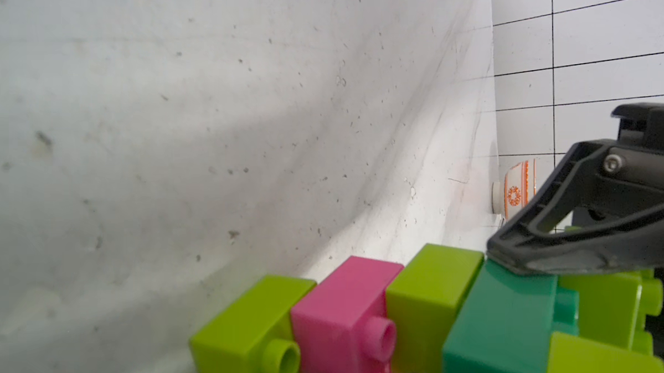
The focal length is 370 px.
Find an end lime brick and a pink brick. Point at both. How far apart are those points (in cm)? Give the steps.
End lime brick: pixel (246, 366), depth ≈ 8.3 cm
Pink brick: pixel (343, 325), depth ≈ 8.8 cm
Offset across the image ≈ 2.3 cm
Depth offset = 8.8 − 8.3 = 0.5 cm
Straight-line distance = √(offset across the image² + depth offset²) = √(2.3² + 0.5²) = 2.4 cm
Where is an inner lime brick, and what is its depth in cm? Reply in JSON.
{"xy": [428, 295], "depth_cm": 9.7}
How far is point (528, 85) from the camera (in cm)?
64.6
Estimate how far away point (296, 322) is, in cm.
9.5
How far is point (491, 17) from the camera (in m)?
0.629
